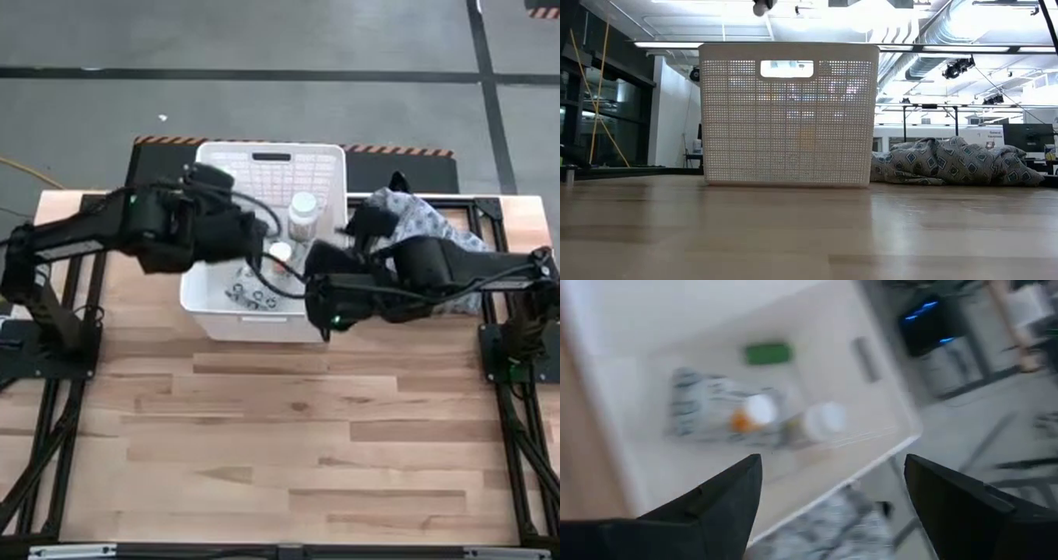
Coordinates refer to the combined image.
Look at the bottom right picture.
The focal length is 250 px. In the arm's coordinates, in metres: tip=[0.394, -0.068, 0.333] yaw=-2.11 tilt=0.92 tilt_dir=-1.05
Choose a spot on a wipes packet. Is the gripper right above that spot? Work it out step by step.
Wipes packet: pixel (708, 408)
Going straight down, the gripper lands at: (697, 508)
Gap right in the picture ≈ -0.018 m (as if seen from straight overhead; perspective puts the point's pixel right of the landing spot)
Gap up in the picture ≈ 0.141 m
Picture right, in the arm's axes = (cos(yaw), sin(yaw)) = (cos(-2.11), sin(-2.11)) = (-0.513, -0.858)
Picture up, in the arm's axes = (-sin(yaw), cos(yaw)) = (0.858, -0.513)
Move = gap right × picture right + gap up × picture up = -0.018 × (-0.513, -0.858) + 0.141 × (0.858, -0.513) = (0.130, -0.057) m
Target = tip + move = (0.394, -0.068) + (0.130, -0.057) = (0.524, -0.125) m
Distance to move = √(0.130² + (-0.057)²) = 0.142 m
Lined up (within 0.02 m)? 0.142 ≥ 0.02, so no
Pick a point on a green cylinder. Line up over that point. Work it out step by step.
Green cylinder: pixel (768, 353)
Going straight down, the gripper lands at: (697, 508)
Gap right in the picture ≈ 0.077 m
Gap up in the picture ≈ 0.298 m
Picture right, in the arm's axes = (cos(yaw), sin(yaw)) = (cos(-2.11), sin(-2.11)) = (-0.513, -0.858)
Picture up, in the arm's axes = (-sin(yaw), cos(yaw)) = (0.858, -0.513)
Move = gap right × picture right + gap up × picture up = 0.077 × (-0.513, -0.858) + 0.298 × (0.858, -0.513) = (0.216, -0.219) m
Target = tip + move = (0.394, -0.068) + (0.216, -0.219) = (0.610, -0.287) m
Distance to move = √(0.216² + (-0.219)²) = 0.308 m
Lined up before moving (within 0.02 m)? 0.308 ≥ 0.02, so no
